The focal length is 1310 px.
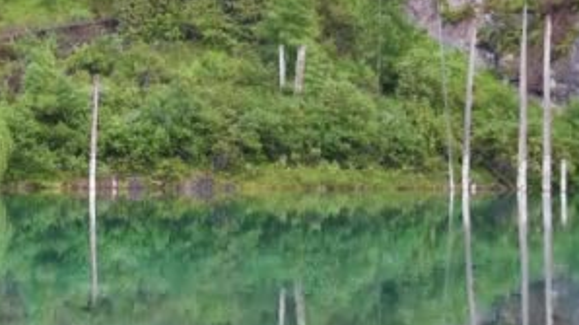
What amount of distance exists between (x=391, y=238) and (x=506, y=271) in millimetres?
7246

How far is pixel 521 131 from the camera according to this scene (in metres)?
45.2

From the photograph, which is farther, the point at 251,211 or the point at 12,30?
the point at 12,30

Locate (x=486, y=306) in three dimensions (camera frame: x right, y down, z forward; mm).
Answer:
(3340, 2438, 22740)

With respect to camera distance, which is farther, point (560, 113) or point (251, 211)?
point (560, 113)

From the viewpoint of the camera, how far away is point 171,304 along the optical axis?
22559 millimetres

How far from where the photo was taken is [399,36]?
6063 centimetres

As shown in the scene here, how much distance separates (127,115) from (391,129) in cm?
1075

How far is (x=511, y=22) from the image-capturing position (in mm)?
62713

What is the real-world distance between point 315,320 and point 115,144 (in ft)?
100

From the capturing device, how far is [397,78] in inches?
2329

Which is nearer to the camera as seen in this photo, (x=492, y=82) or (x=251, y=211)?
(x=251, y=211)

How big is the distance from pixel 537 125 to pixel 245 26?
14494mm

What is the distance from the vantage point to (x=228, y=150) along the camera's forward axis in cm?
5146

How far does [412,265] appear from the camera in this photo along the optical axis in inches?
1146

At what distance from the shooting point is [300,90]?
55459 millimetres

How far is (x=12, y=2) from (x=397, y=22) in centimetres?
1819

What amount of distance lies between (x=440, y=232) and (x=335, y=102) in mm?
17479

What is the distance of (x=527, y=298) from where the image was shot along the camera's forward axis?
23640mm

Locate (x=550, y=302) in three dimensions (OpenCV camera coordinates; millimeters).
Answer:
(4491, 2403, 23148)

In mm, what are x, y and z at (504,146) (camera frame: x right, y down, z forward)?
(8627, -647, 53593)
